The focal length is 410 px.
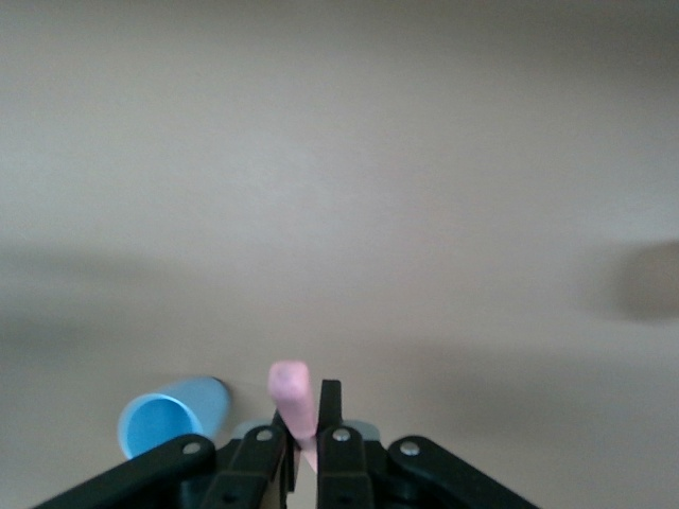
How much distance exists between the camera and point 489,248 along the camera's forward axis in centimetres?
45.5

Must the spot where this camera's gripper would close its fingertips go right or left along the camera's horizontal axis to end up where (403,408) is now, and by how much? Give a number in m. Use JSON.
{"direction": "right", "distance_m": 0.081}

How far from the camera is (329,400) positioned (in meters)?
0.141

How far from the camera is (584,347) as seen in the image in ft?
1.462

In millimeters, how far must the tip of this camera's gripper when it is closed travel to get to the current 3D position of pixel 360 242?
317

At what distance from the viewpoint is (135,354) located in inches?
19.61

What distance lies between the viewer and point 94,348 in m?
0.503

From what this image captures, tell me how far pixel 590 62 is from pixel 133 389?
0.649 meters

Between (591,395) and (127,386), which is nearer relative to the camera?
(591,395)

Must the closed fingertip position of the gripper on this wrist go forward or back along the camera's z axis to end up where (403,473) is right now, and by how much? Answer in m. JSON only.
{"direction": "back", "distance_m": 0.061}

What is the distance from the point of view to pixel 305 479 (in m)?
0.474

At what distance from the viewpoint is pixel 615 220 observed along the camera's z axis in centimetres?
44.1

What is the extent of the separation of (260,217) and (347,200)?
104 mm

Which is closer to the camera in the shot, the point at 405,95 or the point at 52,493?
the point at 405,95

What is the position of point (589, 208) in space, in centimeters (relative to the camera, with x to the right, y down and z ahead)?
(26.9, -5.2, 44.4)

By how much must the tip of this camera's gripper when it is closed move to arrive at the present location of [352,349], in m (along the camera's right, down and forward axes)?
(0.023, 0.047, 0.307)

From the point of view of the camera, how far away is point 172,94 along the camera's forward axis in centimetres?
49.1

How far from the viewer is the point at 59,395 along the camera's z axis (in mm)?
509

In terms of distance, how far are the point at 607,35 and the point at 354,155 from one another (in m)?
0.301

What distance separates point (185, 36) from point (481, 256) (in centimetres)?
43.4

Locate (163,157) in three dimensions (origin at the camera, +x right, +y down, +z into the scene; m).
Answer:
(-0.215, -0.119, 0.493)

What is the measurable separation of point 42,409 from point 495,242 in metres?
0.588

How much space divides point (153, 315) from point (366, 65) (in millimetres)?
389

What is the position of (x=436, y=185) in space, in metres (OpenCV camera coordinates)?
(0.106, -0.080, 0.461)

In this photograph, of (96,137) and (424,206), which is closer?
(424,206)
